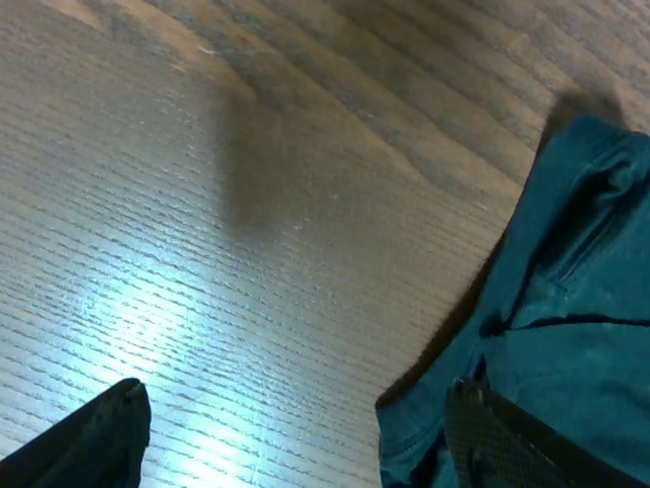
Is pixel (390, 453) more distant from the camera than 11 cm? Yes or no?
Yes.
